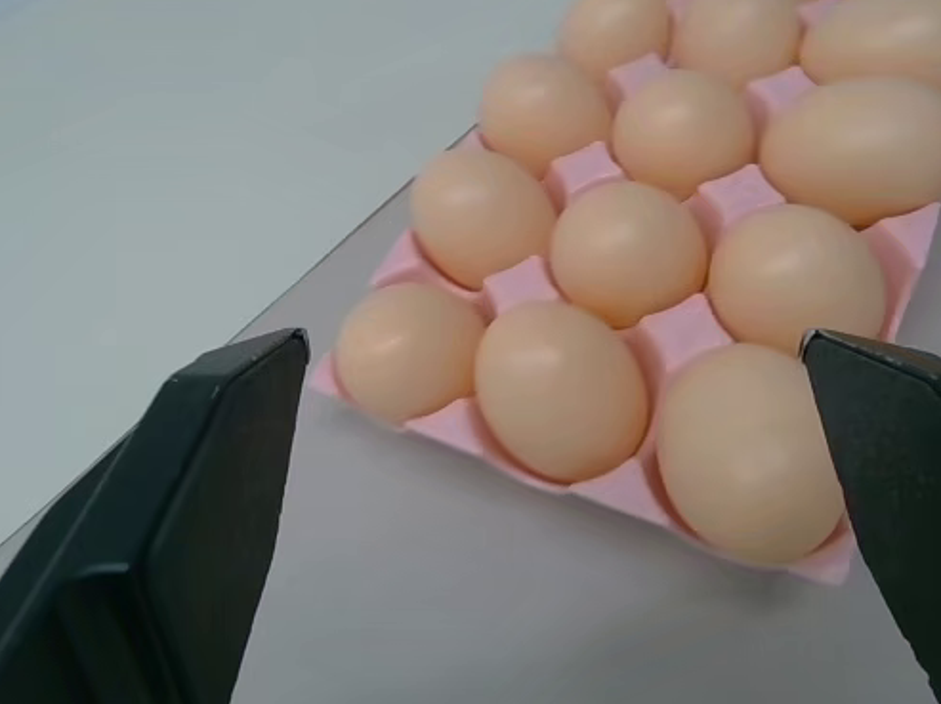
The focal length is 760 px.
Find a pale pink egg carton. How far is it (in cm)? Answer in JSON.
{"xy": [680, 332], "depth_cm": 18.2}
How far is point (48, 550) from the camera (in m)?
0.06
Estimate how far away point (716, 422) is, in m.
0.15
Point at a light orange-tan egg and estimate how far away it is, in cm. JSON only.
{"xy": [794, 271], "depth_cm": 17.2}
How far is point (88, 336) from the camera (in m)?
0.28
